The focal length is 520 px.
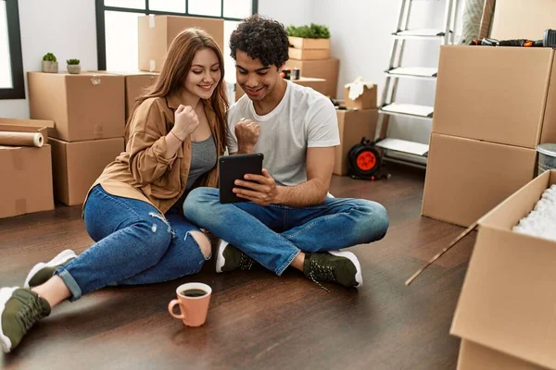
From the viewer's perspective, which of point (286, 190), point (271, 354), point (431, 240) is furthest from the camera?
point (431, 240)

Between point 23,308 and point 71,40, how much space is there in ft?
6.69

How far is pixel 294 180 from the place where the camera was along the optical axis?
6.21 ft

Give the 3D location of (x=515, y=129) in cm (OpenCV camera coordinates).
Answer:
(105, -25, 228)

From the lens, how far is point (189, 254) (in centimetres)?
172

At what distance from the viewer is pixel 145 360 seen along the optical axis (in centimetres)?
131

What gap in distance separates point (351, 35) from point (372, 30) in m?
0.20

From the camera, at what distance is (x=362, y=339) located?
4.75 feet

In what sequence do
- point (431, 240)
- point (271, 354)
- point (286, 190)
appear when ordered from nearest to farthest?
point (271, 354), point (286, 190), point (431, 240)

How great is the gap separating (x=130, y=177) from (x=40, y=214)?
3.10ft

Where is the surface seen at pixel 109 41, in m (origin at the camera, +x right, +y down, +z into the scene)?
(-1.03, -0.89, 3.18)

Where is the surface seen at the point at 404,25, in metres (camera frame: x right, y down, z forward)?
(0.90, -1.14, 3.69)

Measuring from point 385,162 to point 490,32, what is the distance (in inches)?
50.8

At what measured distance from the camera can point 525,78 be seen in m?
2.21

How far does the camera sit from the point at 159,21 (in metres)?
2.95

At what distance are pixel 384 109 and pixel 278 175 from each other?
190 cm

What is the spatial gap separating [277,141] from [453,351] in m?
0.90

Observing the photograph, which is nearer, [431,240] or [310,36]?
[431,240]

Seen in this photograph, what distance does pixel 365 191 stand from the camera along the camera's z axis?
10.2 feet

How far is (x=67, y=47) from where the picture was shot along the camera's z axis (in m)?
2.93

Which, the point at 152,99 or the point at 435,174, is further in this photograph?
the point at 435,174

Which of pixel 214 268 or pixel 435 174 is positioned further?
pixel 435 174

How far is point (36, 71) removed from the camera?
9.16ft
